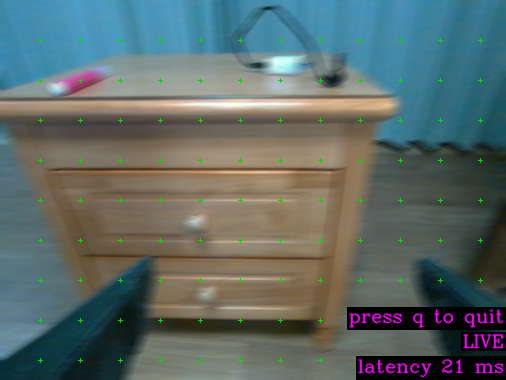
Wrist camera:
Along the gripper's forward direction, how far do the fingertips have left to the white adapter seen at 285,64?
41 centimeters

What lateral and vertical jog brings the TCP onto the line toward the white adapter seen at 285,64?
4 centimeters to the right; 0 centimeters up

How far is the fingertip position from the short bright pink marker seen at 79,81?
41 centimeters

